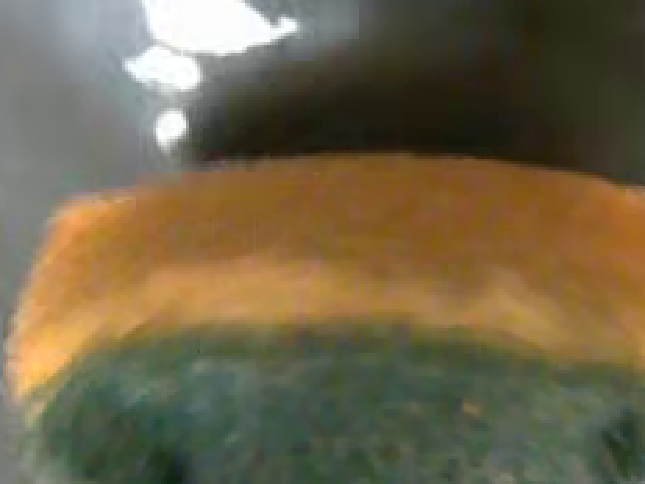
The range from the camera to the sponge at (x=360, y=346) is 7.2 cm.
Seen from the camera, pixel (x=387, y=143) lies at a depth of 9.9 cm.
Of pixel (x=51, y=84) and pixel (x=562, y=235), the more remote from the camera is pixel (x=51, y=84).
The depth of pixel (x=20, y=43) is 10.1 cm.
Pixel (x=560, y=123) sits 9.6 cm from the camera.
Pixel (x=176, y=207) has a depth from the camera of 8.3 cm.
